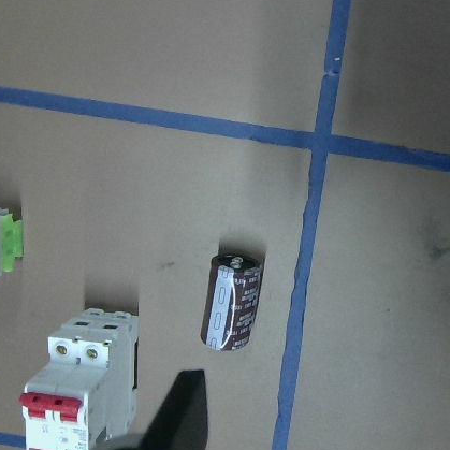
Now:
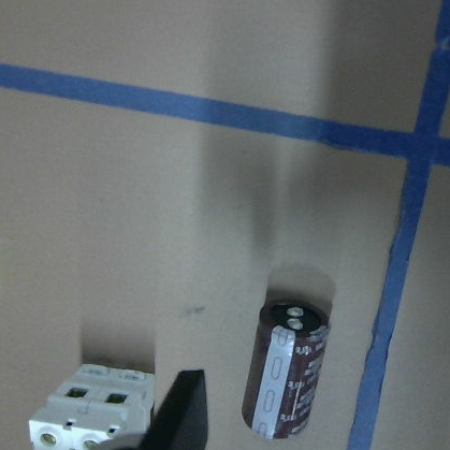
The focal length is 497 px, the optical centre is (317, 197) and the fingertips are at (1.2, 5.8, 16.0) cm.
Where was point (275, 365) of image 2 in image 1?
[220, 293]
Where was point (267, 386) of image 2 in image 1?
[216, 309]
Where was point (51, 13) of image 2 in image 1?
[69, 56]
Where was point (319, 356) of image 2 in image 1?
[253, 288]
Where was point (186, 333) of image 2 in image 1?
[161, 282]
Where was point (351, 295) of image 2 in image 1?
[279, 249]
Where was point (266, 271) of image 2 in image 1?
[218, 233]
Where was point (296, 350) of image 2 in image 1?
[235, 281]
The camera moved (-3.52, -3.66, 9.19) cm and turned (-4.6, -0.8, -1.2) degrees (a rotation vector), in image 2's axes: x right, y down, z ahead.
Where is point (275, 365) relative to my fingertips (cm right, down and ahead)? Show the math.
Match in image 1: (220, 293)
Lens distortion: small
With the camera's turn undone = (220, 293) rotated by (4.6, 0.8, 1.2) degrees = (227, 250)
Disparity in y = 250 - 365 = -115 px
Pixels from centre = 250 - 197 = 53 px
Depth = (focal length · move down - pixels from centre · move ahead) / disparity = (497 · (-3.66) - 53 · 9.19) / (-115) = (-1819.02 - 487.07) / (-115) = -2306.09 / (-115) = 20.1 cm
Right of the camera = (x - centre x) · depth / focal length = (275 - 317) · 20.1 / 497 = -1.7 cm
Down from the camera = (y - centre y) · depth / focal length = (365 - 197) · 20.1 / 497 = 6.8 cm
From the fingertips = (right, down, depth) - fingertips = (-1.7, 6.8, 20.1) - (1.2, 5.8, 16.0) = (-2.9, 1.0, 4.1) cm
Between the fingers? no
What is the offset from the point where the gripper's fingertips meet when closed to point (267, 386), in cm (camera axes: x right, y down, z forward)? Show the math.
Match in image 1: (216, 309)
Lens distortion: small
With the camera's turn undone = (216, 309) rotated by (4.6, 0.8, 1.2) degrees = (223, 265)
Disparity in y = 265 - 386 = -121 px
Pixels from centre = 265 - 197 = 68 px
Depth = (focal length · move down - pixels from centre · move ahead) / disparity = (497 · (-3.66) - 68 · 9.19) / (-121) = (-1819.02 - 624.92) / (-121) = -2443.94 / (-121) = 20.2 cm
Right of the camera = (x - centre x) · depth / focal length = (267 - 317) · 20.2 / 497 = -2.0 cm
Down from the camera = (y - centre y) · depth / focal length = (386 - 197) · 20.2 / 497 = 7.7 cm
From the fingertips = (right, down, depth) - fingertips = (-2.0, 7.7, 20.2) - (1.2, 5.8, 16.0) = (-3.2, 1.9, 4.2) cm
Between the fingers? no
